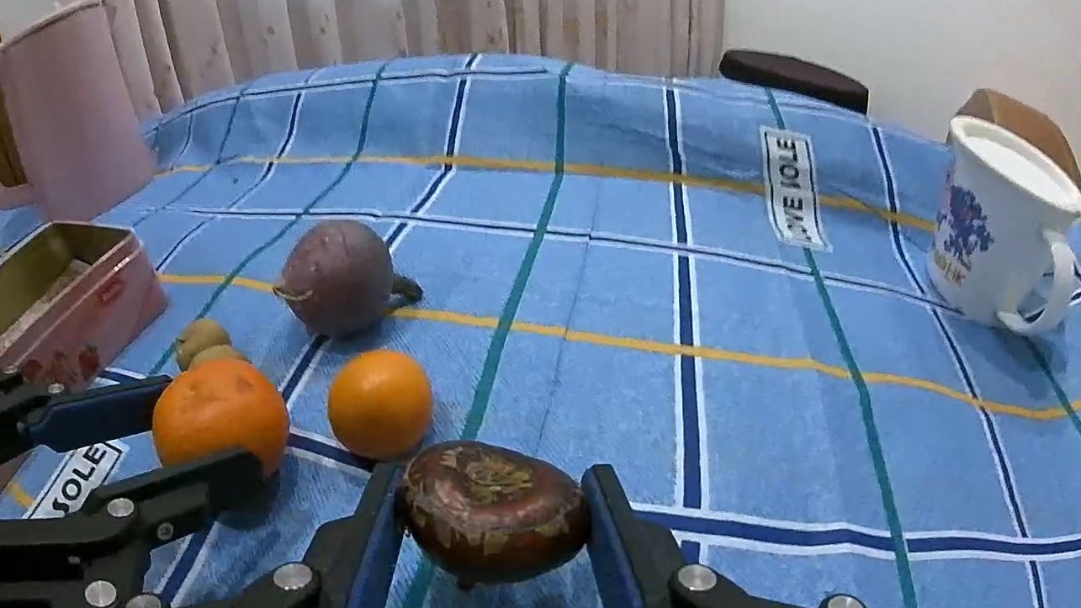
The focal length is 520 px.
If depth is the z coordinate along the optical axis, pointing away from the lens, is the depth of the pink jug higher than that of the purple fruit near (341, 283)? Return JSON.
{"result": "yes"}
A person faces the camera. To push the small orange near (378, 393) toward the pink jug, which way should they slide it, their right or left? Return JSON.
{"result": "right"}
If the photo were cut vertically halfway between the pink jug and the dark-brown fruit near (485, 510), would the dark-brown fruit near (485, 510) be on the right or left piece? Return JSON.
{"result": "right"}
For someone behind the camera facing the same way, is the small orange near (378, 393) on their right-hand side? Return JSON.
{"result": "no"}
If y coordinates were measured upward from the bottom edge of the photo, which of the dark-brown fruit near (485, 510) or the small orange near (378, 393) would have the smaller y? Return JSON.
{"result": "the dark-brown fruit"}
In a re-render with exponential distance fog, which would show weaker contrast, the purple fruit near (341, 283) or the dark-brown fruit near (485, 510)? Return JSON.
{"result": "the purple fruit"}
